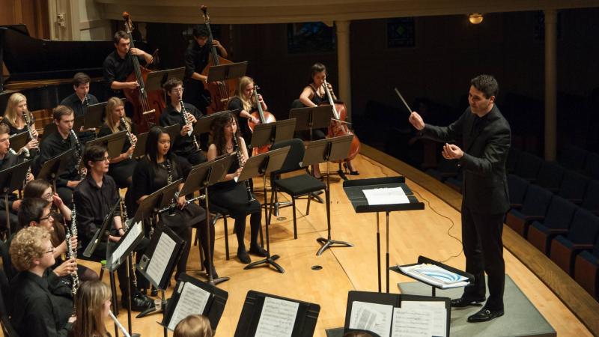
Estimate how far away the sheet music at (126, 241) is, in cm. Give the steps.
Edges: (142, 224), (112, 266)
Real span ≈ 32.5 cm
Span in pixels = sqrt((142 - 112)^2 + (266 - 224)^2) = 52 px
Focal length ≈ 760 px
Distance = focal length * real span / span in pixels = 760 * 32.5 / 52 = 475.0 cm
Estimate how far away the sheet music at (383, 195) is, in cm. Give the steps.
Edges: (365, 197), (406, 194)
Real span ≈ 27.9 cm
Span in pixels = sqrt((406 - 365)^2 + (197 - 194)^2) = 41 px
Distance = focal length * real span / span in pixels = 760 * 27.9 / 41 = 517.2 cm
